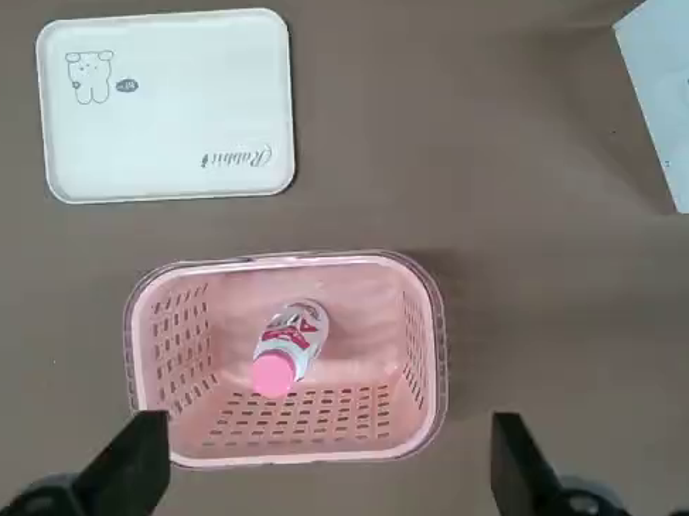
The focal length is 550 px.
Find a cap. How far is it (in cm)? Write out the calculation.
Location: (273, 368)
Edges: (273, 352), (273, 397)
Apparent size = 397 - 352 = 45 px
Physical size ≈ 3.9 cm
Depth = focal length · physical size / apparent size = 550 · 3.9 / 45 = 47.7 cm
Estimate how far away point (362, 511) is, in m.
0.690
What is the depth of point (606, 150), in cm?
65.5
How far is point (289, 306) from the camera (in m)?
0.631
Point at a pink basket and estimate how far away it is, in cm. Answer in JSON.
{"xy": [368, 403], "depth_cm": 61.9}
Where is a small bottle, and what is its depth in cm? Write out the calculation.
Location: (290, 344)
Edges: (262, 335), (312, 360)
Apparent size = √((312 - 262)² + (360 - 335)²) = 56 px
Physical size ≈ 5.4 cm
Depth = focal length · physical size / apparent size = 550 · 5.4 / 56 = 53.0 cm
